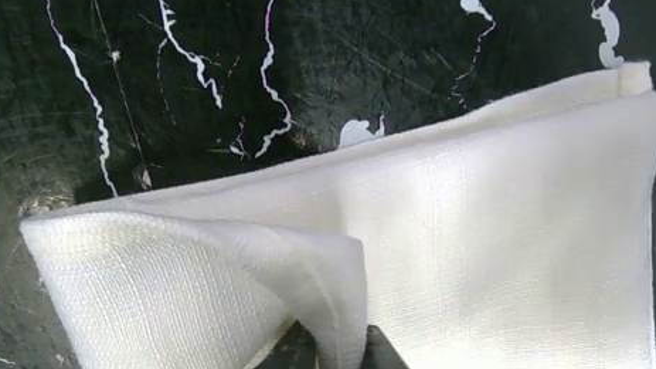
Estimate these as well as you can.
Prompt: Is the cream off-white cloth napkin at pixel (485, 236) on the gripper's right or left side? Use a full sentence.
Response: Relative to the gripper, the cream off-white cloth napkin is on the right.

Prompt: How far to go forward till I'm level with the cream off-white cloth napkin? Use a full sentence.
Response: The fingertips would come level with the cream off-white cloth napkin after a forward move of 2.3 cm.

